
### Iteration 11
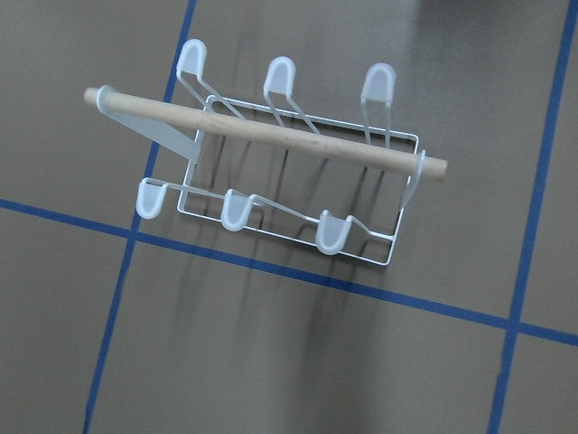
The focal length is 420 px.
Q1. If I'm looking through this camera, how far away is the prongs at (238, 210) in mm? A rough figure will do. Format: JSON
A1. {"value_mm": 286}


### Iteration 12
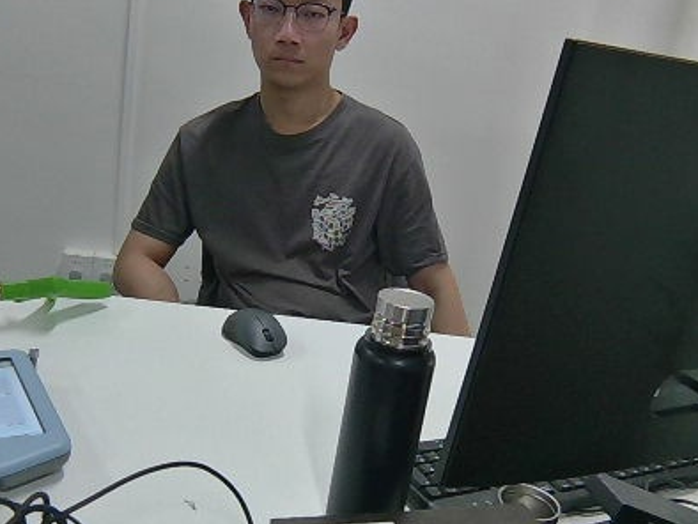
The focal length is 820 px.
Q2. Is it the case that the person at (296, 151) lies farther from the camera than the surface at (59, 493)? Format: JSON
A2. {"value": true}

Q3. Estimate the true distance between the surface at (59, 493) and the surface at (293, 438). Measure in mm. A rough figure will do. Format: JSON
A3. {"value_mm": 251}

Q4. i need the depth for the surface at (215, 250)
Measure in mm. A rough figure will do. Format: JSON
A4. {"value_mm": 1484}

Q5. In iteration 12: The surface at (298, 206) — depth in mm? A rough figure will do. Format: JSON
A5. {"value_mm": 1450}

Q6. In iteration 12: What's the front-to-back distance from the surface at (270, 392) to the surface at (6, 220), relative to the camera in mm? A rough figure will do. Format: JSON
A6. {"value_mm": 1381}

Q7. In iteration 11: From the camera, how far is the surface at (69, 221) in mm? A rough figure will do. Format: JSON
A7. {"value_mm": 484}

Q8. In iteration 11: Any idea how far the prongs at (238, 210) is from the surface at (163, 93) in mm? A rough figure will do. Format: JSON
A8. {"value_mm": 260}

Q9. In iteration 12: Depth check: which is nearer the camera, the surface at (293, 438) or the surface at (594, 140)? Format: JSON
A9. {"value": "surface at (594, 140)"}

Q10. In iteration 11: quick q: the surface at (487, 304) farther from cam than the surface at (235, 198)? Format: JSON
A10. {"value": true}

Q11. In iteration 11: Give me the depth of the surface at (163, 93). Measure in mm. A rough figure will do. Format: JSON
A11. {"value_mm": 478}

